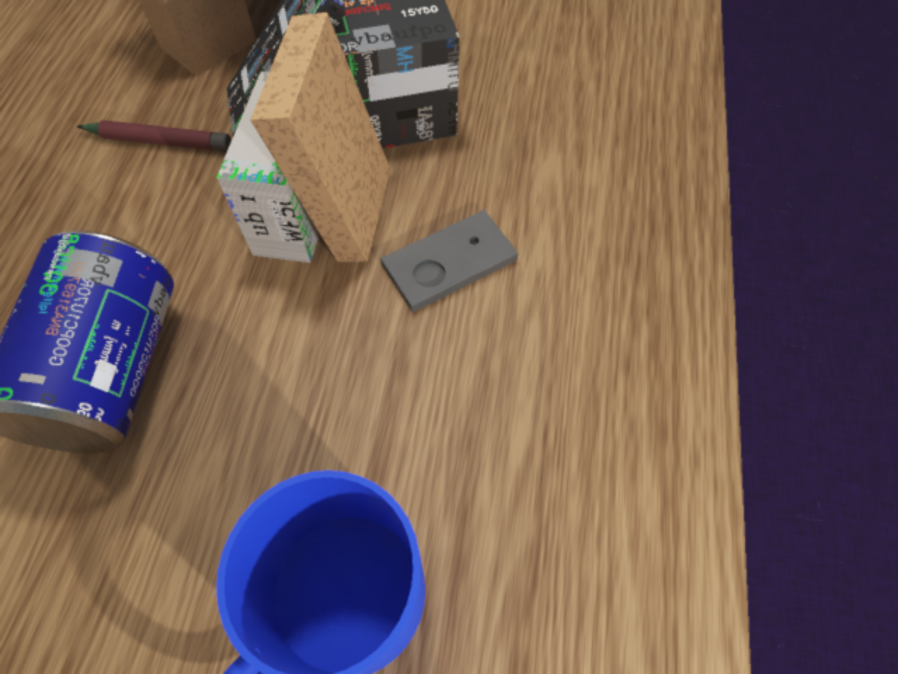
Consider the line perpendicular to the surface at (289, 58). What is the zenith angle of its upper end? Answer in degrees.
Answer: 13
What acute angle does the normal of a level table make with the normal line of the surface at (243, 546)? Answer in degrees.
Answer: 90
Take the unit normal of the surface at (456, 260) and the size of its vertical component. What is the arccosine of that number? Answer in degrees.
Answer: 0
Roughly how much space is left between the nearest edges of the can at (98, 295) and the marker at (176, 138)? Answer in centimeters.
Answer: 13
